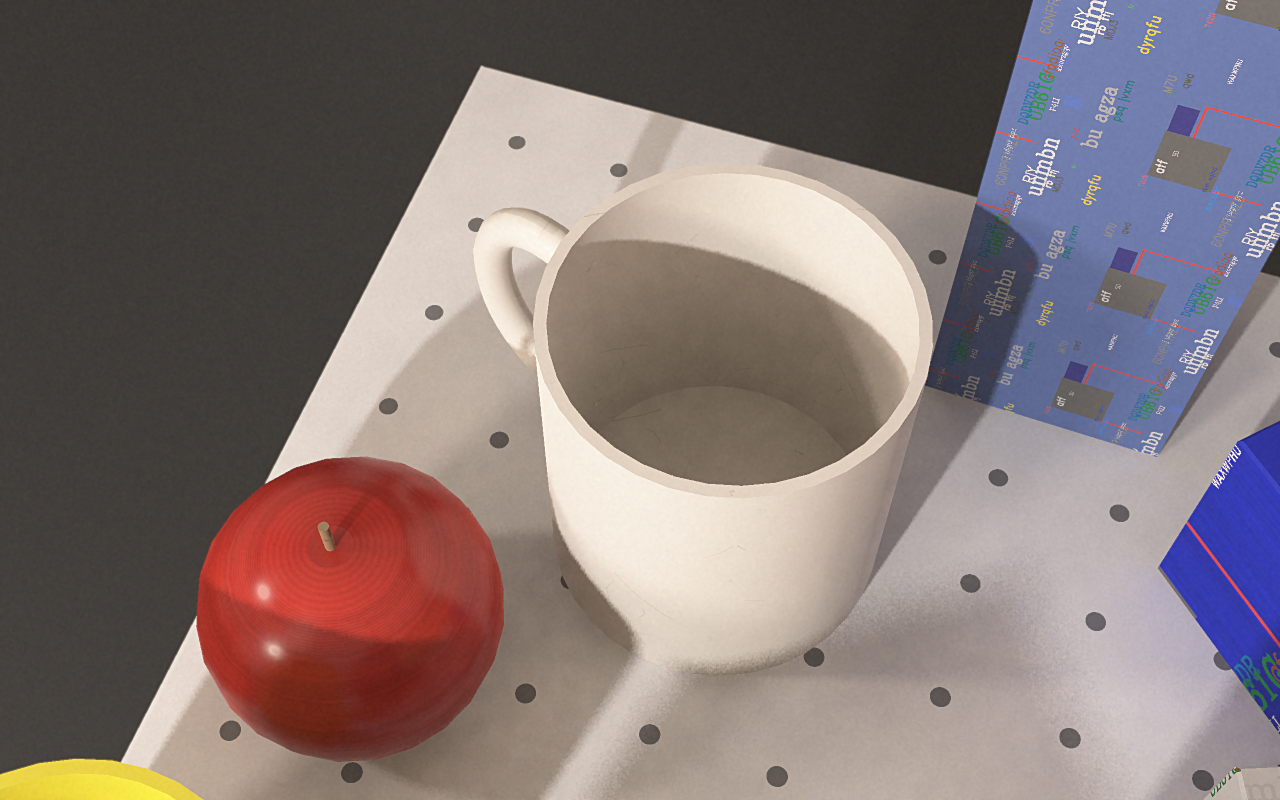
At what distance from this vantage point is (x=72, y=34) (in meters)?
1.375

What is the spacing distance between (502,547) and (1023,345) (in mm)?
153

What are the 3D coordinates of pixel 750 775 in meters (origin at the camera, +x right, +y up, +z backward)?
(0.028, -0.096, -0.428)

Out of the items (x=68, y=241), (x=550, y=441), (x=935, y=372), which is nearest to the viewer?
(x=550, y=441)

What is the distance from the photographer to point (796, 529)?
1.220ft

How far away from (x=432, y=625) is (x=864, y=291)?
13.2cm

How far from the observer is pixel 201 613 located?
39.7 centimetres

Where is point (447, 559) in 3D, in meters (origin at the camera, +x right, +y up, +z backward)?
(-0.045, -0.037, -0.392)

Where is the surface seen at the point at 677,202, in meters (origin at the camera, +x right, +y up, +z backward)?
(0.009, 0.048, -0.405)

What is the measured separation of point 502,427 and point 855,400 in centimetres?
10.3

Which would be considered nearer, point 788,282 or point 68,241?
point 788,282

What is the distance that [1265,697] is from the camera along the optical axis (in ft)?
1.416

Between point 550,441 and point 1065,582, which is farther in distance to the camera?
point 1065,582

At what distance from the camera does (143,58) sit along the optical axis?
1362 mm

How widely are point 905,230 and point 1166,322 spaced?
111 mm

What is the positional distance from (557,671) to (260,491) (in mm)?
94

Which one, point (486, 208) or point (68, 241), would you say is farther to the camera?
point (68, 241)

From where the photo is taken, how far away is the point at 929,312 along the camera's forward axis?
14.89 inches

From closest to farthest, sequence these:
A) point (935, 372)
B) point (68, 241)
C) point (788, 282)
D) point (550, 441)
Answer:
point (550, 441) < point (788, 282) < point (935, 372) < point (68, 241)

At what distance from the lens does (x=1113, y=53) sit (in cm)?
35.6

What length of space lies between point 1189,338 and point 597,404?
0.157 m

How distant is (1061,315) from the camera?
43.7cm

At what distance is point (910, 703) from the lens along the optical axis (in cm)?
43.8
